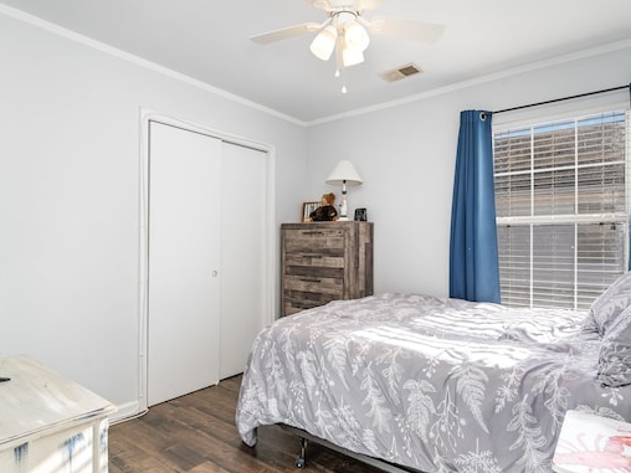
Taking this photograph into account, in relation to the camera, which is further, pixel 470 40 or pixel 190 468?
pixel 470 40

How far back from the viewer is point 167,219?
304 cm

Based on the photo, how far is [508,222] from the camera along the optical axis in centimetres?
304

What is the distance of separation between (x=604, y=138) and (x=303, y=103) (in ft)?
8.40

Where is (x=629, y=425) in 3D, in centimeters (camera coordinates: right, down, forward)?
(97, 58, 111)

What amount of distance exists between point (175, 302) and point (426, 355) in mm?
2173

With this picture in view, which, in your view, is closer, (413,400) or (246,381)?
(413,400)

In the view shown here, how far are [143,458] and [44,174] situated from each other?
5.96 ft

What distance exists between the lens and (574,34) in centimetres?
239

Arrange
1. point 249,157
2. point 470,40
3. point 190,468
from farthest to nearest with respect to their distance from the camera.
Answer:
point 249,157 > point 470,40 > point 190,468

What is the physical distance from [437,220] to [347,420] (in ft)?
6.87

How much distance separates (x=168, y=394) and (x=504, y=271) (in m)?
2.92

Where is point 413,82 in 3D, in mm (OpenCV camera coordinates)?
(846, -1327, 3196)

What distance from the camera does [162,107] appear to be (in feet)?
9.90

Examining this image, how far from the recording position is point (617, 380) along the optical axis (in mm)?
1256

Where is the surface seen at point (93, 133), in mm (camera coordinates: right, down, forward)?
(-1508, -704, 2636)

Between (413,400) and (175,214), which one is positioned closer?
(413,400)

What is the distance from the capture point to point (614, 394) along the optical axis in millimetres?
1247

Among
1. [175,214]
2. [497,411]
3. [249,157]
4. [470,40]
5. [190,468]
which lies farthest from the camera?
[249,157]

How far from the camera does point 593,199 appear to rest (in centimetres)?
265

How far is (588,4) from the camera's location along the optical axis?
2.07m

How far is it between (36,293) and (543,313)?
10.7ft

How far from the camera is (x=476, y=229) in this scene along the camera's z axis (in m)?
2.99
